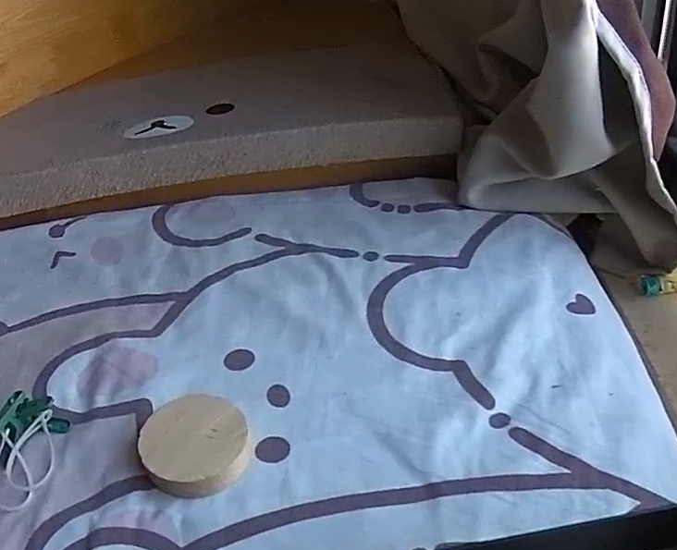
[request] Give me the depth of the spot at x=500, y=320. (in inches)
[reply] 18.9 inches
[request] Give me the depth of the spot at x=396, y=394. (in inches)
[reply] 16.6 inches
[request] Give me the depth of the spot at x=512, y=521. (in inches)
[reply] 13.7 inches
[request] Give me the depth of the spot at x=440, y=176. (in inches)
[reply] 25.2 inches
[request] Give me the depth of the spot at x=39, y=110. (in inches)
[reply] 28.0 inches
[request] Give me the depth of the spot at x=638, y=100. (in inches)
[reply] 19.7 inches
[request] Find the depth of the spot at x=624, y=13. (in inches)
[reply] 20.0 inches
[request] dist the spot at x=39, y=110 to the spot at x=500, y=320 (inches)?
[reply] 21.7 inches
